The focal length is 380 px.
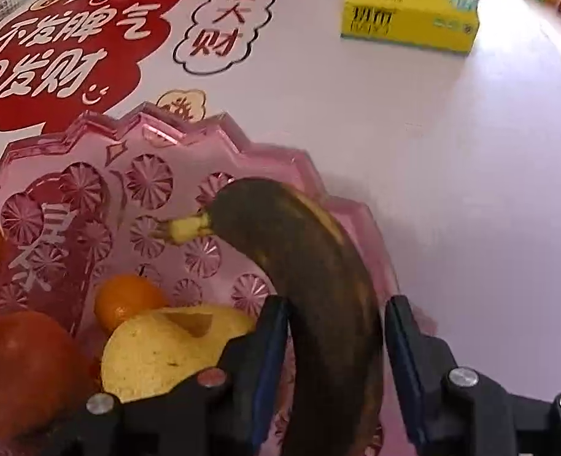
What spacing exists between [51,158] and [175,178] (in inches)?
3.06

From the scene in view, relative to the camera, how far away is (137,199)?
7.63 inches

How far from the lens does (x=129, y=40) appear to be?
33.5 centimetres

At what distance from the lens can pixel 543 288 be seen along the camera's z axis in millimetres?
200

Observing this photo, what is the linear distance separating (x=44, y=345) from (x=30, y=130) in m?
0.229

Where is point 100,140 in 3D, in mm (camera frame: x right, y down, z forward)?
(-99, -46, 184)

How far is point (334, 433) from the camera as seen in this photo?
0.097 metres

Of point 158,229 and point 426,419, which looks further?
point 158,229

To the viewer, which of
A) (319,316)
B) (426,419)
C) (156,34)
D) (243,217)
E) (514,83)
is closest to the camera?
(426,419)

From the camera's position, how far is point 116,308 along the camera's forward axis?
164 mm

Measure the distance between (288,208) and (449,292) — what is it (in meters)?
0.131

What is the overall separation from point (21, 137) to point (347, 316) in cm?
32.7

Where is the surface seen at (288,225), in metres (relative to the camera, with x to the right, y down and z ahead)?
(0.003, -0.001, 0.122)

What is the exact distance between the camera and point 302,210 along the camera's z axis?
124mm

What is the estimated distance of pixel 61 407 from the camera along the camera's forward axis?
0.130 metres

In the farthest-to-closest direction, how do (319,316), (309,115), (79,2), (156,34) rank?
(79,2) → (156,34) → (309,115) → (319,316)

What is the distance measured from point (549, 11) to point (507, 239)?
2970 mm

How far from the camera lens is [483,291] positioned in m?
0.202

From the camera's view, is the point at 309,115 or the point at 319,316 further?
the point at 309,115

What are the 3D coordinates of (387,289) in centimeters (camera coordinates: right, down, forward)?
(4.0, 2.4, 13.6)

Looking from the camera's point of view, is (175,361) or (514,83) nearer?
(175,361)

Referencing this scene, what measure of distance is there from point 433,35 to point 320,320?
31.7cm

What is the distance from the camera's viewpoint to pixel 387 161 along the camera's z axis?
0.825ft
